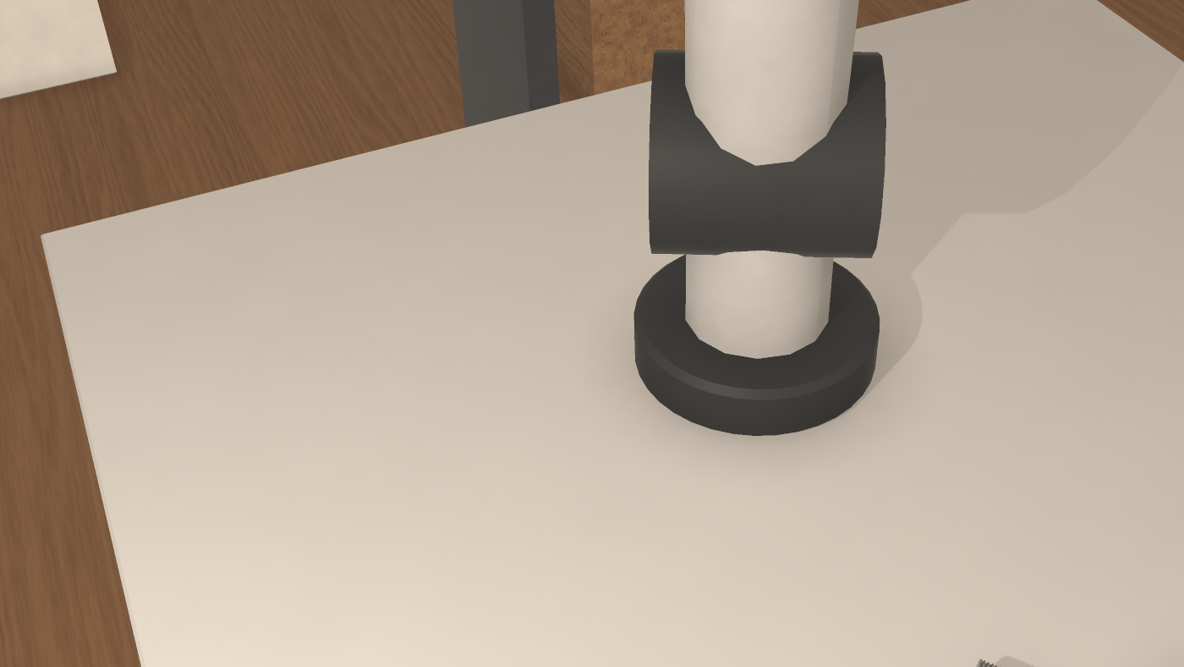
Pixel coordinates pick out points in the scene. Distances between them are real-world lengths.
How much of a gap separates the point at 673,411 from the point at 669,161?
163 millimetres

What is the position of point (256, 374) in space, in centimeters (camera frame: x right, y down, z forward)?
(-19.7, 2.4, 89.9)

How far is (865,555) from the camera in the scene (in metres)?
0.778

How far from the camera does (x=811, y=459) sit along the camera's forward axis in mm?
831

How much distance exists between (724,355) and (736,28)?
0.709ft

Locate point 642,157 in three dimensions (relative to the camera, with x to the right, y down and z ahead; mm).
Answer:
(35, -121, 1054)

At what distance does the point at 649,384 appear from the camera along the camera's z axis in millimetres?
867

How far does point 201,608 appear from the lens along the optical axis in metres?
0.767

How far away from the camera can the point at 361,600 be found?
76.7cm

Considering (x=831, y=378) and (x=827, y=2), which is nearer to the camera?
(x=827, y=2)

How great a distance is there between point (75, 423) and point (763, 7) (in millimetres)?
1588

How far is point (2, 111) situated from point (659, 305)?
208.6 cm

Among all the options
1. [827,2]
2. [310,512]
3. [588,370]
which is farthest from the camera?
[588,370]

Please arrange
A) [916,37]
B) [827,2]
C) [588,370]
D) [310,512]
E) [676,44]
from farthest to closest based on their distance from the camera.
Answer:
[676,44]
[916,37]
[588,370]
[310,512]
[827,2]

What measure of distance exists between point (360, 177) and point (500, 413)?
26.0 cm

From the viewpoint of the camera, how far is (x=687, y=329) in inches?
33.94

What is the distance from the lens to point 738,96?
2.363 feet

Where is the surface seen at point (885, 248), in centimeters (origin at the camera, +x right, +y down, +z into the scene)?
(18.6, -5.4, 96.9)

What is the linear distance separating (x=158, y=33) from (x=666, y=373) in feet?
7.319

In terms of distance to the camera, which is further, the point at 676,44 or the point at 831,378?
the point at 676,44

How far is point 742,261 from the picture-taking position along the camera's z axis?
0.801 metres

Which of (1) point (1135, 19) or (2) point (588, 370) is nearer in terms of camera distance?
(2) point (588, 370)

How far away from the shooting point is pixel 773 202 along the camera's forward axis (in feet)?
2.491
